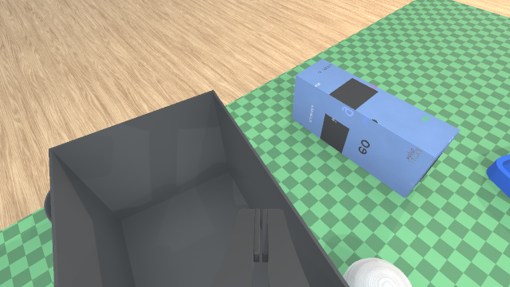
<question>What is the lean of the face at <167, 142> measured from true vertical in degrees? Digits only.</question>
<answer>0</answer>
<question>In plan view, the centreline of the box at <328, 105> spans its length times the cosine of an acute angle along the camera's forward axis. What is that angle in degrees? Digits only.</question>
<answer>38</answer>
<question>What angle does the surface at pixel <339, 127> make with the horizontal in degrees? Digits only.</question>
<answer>90</answer>
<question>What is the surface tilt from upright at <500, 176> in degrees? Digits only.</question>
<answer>1</answer>
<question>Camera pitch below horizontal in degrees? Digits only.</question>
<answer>50</answer>
